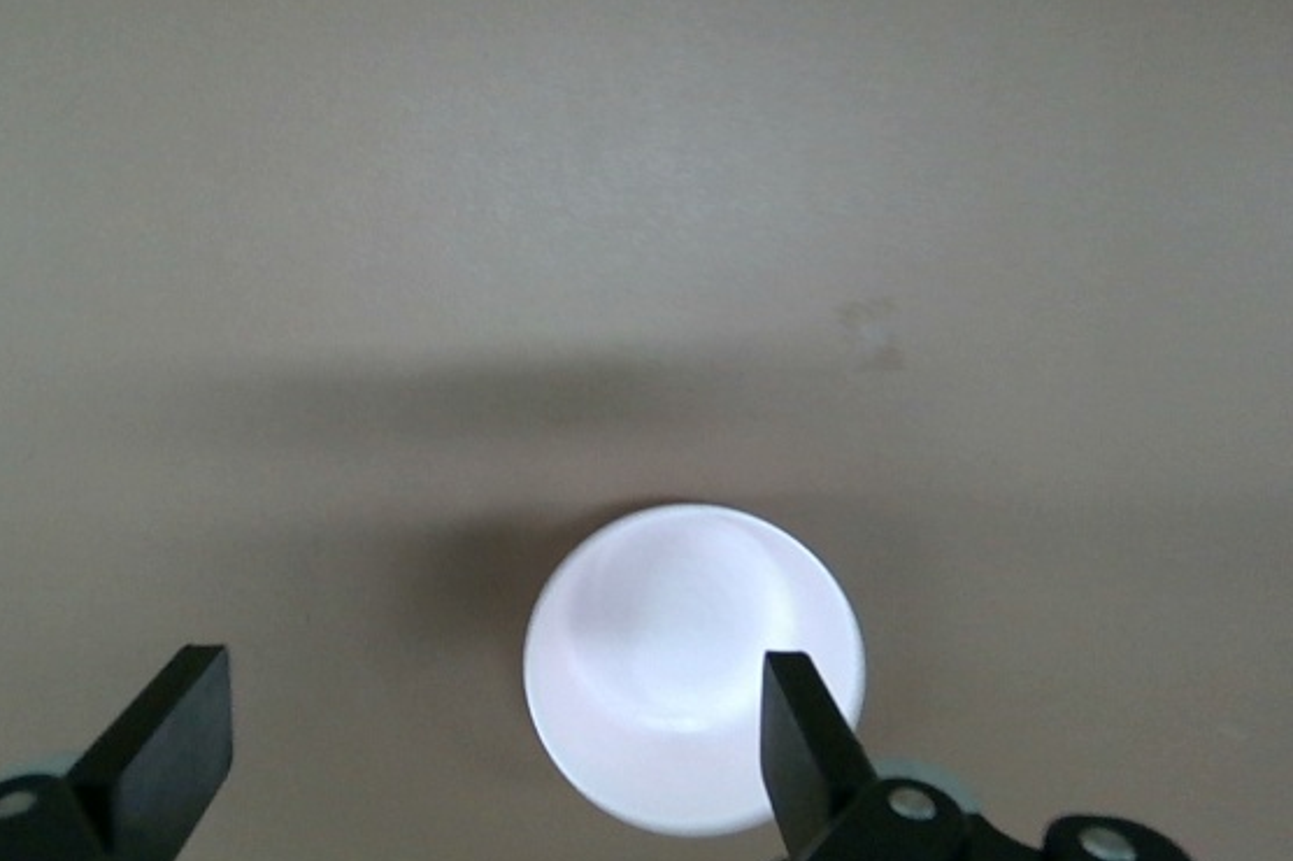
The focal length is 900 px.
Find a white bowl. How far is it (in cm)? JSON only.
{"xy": [654, 624], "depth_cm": 36.0}
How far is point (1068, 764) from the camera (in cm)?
36.3
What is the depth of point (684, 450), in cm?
35.7
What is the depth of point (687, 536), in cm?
35.6
